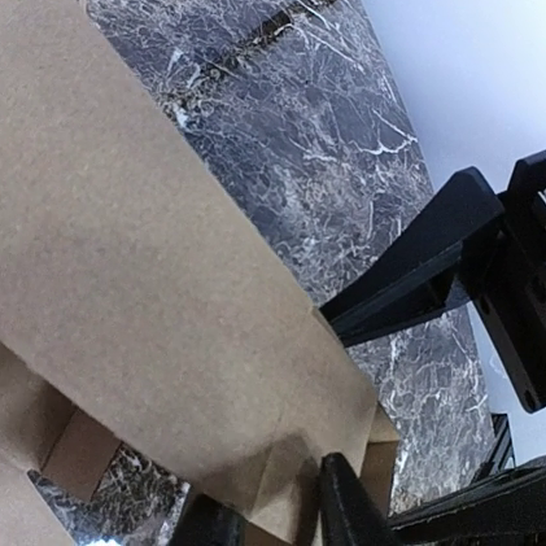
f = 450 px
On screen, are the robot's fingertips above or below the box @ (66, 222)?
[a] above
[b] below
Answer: b
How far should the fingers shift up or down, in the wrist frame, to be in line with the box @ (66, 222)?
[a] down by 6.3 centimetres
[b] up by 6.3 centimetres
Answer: b
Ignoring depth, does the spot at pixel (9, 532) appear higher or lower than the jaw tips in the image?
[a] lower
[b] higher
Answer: a
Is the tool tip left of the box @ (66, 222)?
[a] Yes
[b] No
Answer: b
